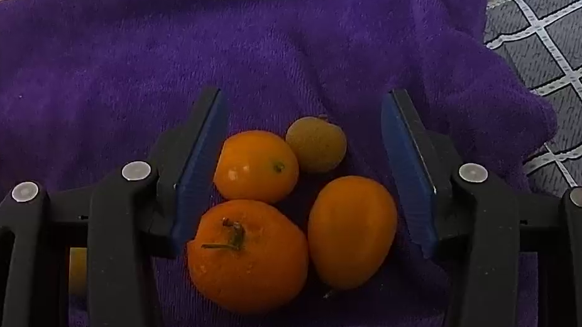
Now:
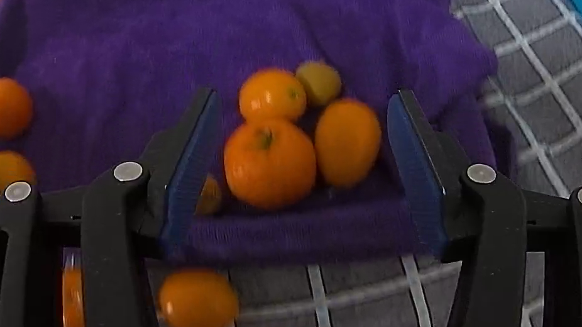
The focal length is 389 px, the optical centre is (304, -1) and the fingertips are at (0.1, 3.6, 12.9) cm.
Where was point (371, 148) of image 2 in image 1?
[383, 234]
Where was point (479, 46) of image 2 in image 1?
[525, 91]
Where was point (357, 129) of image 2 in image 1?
[365, 209]
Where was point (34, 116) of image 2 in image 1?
out of view
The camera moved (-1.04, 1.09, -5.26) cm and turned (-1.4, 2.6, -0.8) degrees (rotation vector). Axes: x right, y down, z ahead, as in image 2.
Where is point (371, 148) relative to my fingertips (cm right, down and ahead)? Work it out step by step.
Same point in image 1: (383, 234)
Lens distortion: too large to triangulate
Depth ~ 16.6 cm
Right of the camera ~ 3.1 cm
Down from the camera ~ 6.7 cm
From the fingertips = (right, down, depth) - fingertips = (3.1, 6.7, 16.6) - (0.1, 3.6, 12.9) = (3.0, 3.1, 3.7) cm
Would closing now pinch that exact spot? no
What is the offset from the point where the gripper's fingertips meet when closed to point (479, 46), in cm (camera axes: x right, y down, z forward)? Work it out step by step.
Same point in image 1: (525, 91)
Lens distortion: too large to triangulate
Depth ~ 17.5 cm
Right of the camera ~ 8.5 cm
Down from the camera ~ 2.3 cm
From the fingertips = (right, down, depth) - fingertips = (8.5, 2.3, 17.5) - (0.1, 3.6, 12.9) = (8.4, -1.3, 4.6) cm
Would closing now pinch that exact spot? no
